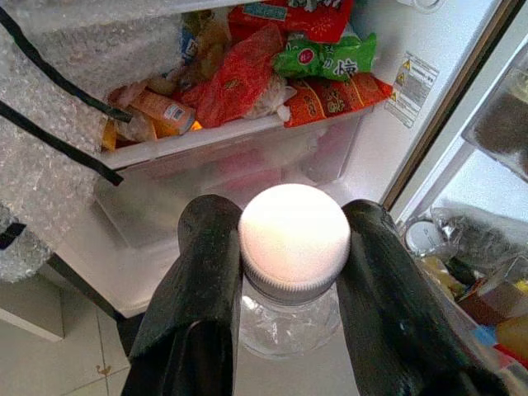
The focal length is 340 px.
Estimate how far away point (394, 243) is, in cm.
7.4
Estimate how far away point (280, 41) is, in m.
0.508
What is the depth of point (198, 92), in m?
0.536
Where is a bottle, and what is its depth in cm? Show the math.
Position in the image: (290, 273)
Endpoints: (245, 271), (339, 271)
Span in pixels = 339 − 245 = 94 px
Actual span ≈ 2.2 cm
Distance = focal length × actual span / span in pixels = 340 × 2.2 / 94 = 8.0 cm
